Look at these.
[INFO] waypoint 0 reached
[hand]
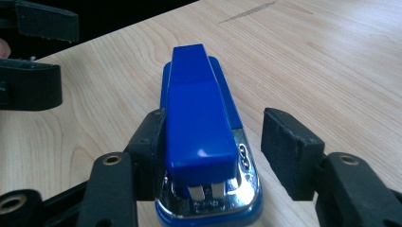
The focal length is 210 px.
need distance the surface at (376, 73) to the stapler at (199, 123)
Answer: ~17 cm
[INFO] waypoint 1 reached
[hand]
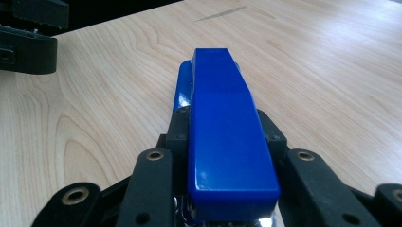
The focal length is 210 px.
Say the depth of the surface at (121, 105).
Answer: ~17 cm
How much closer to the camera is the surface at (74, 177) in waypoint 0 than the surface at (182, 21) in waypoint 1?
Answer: 14 cm
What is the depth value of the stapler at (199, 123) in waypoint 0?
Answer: ~8 cm
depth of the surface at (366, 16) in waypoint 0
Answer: ~22 cm
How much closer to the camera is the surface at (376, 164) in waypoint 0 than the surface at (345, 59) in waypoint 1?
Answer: 10 cm
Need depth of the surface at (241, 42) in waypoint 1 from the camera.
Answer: ~24 cm
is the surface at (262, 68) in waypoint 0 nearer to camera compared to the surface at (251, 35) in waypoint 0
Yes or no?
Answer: Yes
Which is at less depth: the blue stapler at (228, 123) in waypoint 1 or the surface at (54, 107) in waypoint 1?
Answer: The blue stapler at (228, 123) in waypoint 1
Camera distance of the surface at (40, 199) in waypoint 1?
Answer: ~12 cm
